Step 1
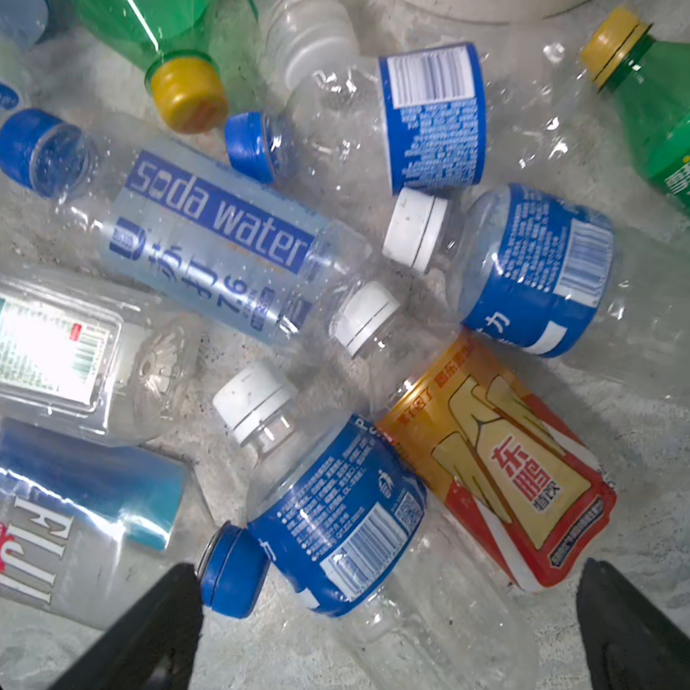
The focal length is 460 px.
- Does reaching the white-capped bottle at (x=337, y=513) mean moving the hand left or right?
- left
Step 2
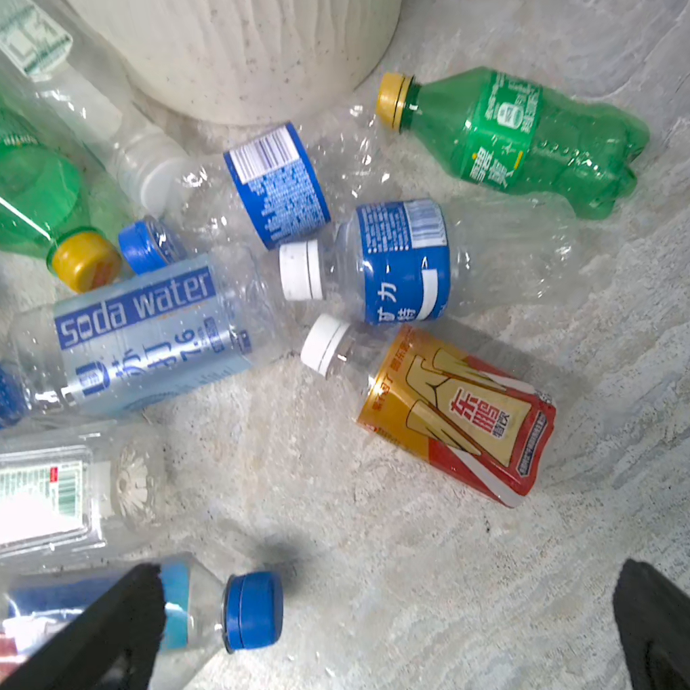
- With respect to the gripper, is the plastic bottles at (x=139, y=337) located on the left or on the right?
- left
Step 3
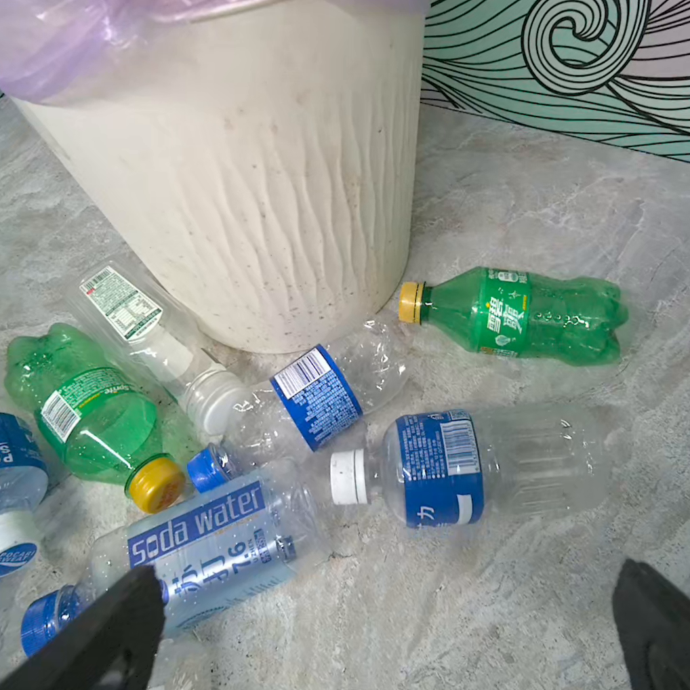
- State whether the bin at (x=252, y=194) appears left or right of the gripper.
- left
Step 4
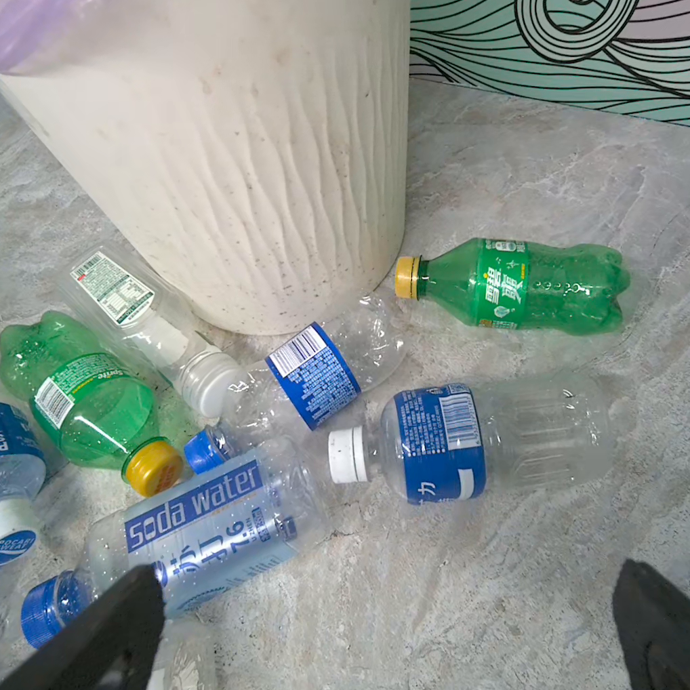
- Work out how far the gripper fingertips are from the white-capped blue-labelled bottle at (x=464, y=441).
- roughly 6.4 in
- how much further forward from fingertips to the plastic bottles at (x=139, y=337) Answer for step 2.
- roughly 5.2 in
